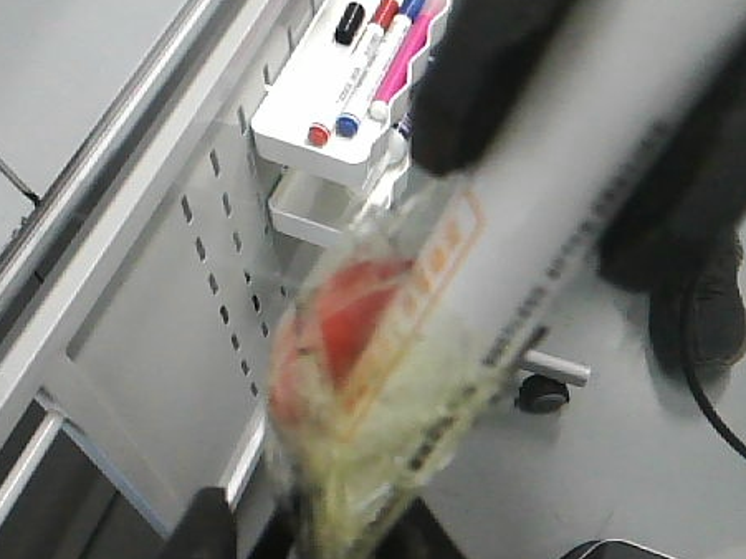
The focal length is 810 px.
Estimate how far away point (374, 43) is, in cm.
60.6
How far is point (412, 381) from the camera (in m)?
0.08
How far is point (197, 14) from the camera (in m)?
0.43
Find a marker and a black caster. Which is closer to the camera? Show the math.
Marker: at (354, 109), depth ≈ 57.5 cm
Black caster: at (543, 396), depth ≈ 123.0 cm
Comparison: 57.5 < 123.0
Answer: marker
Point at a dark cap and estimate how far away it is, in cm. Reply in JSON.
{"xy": [351, 20], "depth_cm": 62.0}
